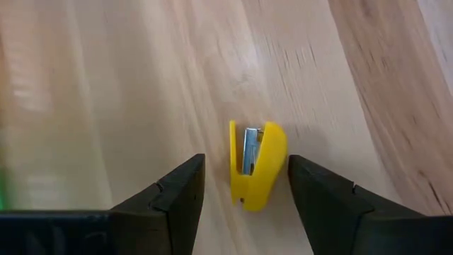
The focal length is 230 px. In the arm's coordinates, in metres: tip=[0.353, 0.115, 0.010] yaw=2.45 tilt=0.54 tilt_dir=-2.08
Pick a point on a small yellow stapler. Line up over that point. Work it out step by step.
Small yellow stapler: pixel (258, 166)
Spot straight below the gripper: (249, 169)
Offset right in the picture ≈ 0.004 m
Offset up in the picture ≈ 0.001 m
Picture right, in the arm's axes = (cos(yaw), sin(yaw)) = (cos(2.45), sin(2.45)) = (-0.770, 0.638)
Picture up, in the arm's axes = (-sin(yaw), cos(yaw)) = (-0.638, -0.770)
Move = offset right · picture right + offset up · picture up = 0.004 · (-0.770, 0.638) + 0.001 · (-0.638, -0.770) = (-0.004, 0.002) m
Target = tip + move = (0.353, 0.115) + (-0.004, 0.002) = (0.349, 0.117) m
Distance to move = √((-0.004)² + 0.002²) = 0.004 m
Lined up already (within 0.02 m)? 0.004 < 0.02, so yes
